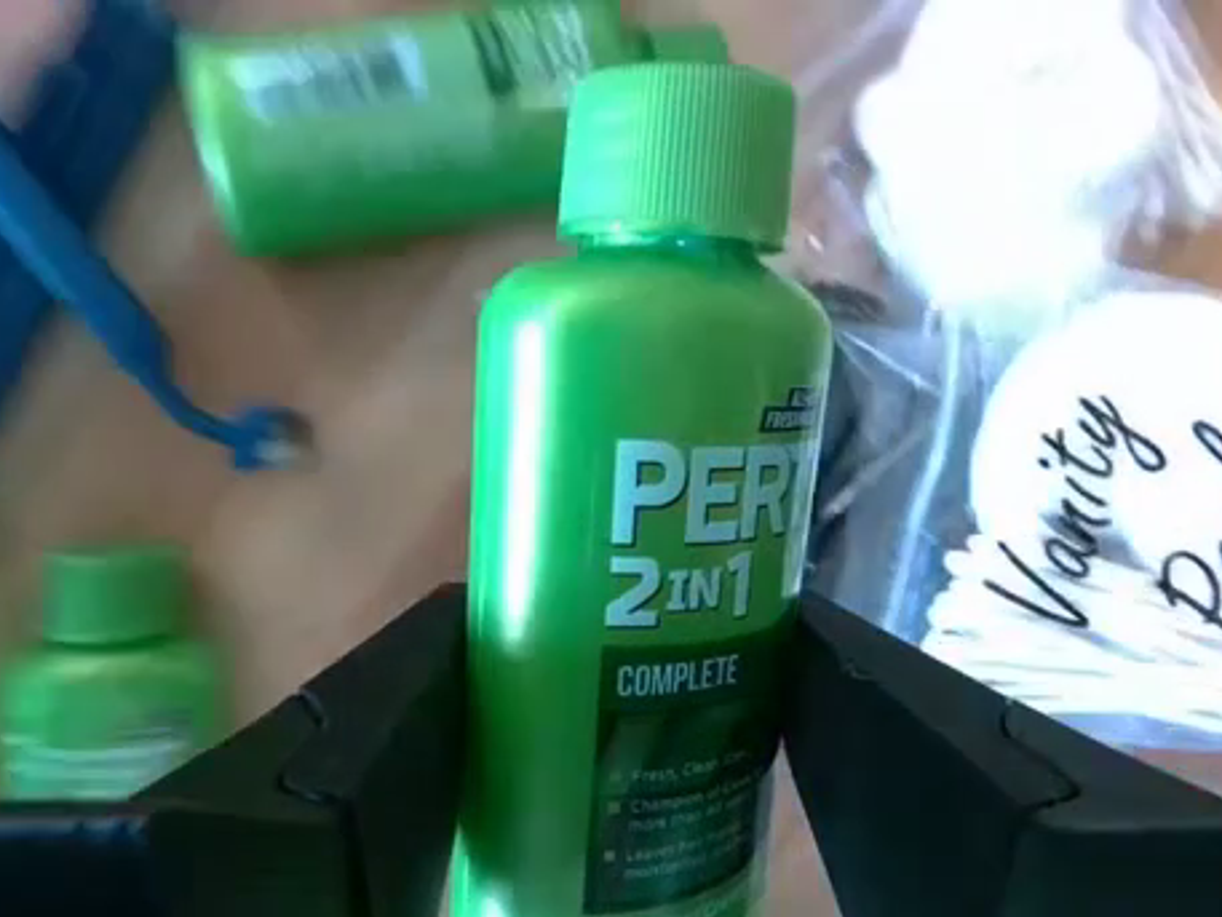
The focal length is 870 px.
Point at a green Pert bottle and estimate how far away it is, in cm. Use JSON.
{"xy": [656, 346], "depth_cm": 7.8}
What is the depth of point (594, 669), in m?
0.083
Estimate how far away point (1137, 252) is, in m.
0.191
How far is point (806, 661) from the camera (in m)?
0.091
